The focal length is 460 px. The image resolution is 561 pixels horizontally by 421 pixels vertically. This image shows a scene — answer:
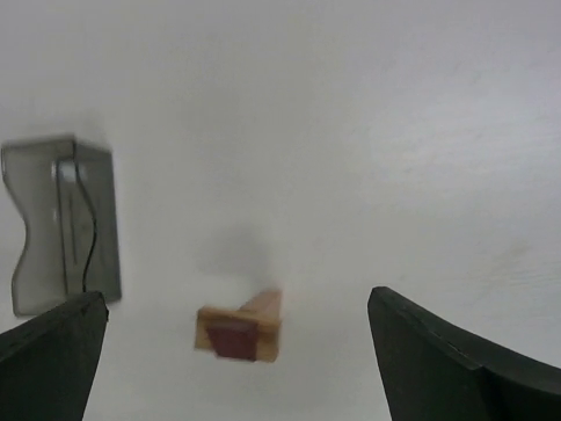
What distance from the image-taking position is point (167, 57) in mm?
441

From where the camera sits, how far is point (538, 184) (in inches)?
14.74

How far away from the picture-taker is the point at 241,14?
427mm

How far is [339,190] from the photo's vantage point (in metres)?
0.41

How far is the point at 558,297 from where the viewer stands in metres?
0.37

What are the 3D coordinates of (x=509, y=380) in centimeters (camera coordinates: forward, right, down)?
(7.3, 3.7, 2.7)

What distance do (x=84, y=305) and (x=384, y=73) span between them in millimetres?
340

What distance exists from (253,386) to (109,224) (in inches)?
8.40

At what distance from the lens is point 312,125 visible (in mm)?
412

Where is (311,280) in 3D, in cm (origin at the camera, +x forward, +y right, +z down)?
(41.0, 2.7, 6.2)

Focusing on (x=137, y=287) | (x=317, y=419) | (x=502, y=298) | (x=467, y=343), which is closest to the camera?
(x=467, y=343)

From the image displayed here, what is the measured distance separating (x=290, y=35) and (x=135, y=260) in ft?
0.84

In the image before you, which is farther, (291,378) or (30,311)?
(30,311)

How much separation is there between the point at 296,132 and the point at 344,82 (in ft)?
0.19

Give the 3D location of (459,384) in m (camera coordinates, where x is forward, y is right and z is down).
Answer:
(0.084, 0.033, 0.032)

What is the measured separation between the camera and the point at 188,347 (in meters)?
0.43

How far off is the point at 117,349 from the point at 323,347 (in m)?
0.21

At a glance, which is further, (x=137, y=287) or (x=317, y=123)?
(x=137, y=287)

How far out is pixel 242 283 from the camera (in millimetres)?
422

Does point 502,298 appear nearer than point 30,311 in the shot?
Yes

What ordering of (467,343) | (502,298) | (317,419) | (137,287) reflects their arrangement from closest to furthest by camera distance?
(467,343)
(502,298)
(317,419)
(137,287)

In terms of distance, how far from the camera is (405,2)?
0.40m

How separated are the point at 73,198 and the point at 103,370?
180 millimetres
